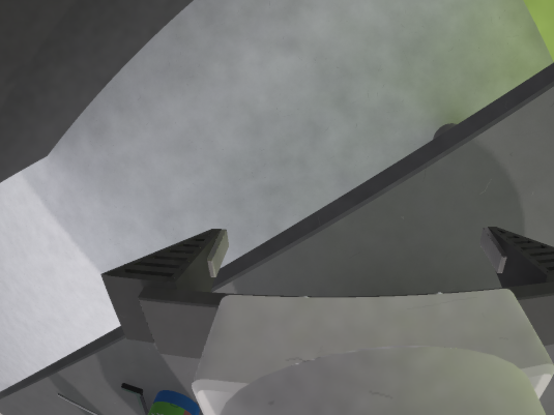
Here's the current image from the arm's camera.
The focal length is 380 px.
1. Pick whichever of the hex key at (140, 396) and the spot at (468, 132) is closer to the fingertips.
spot at (468, 132)
2. Ignoring left-right and up-down, how far ahead of the fingers along the tool axis is the spot at (438, 201)? In inches, please. Digits only.
2.9
3. What left-right shift would put the TCP in line with the spot at (438, 201)? In inches, please.
2.1 right
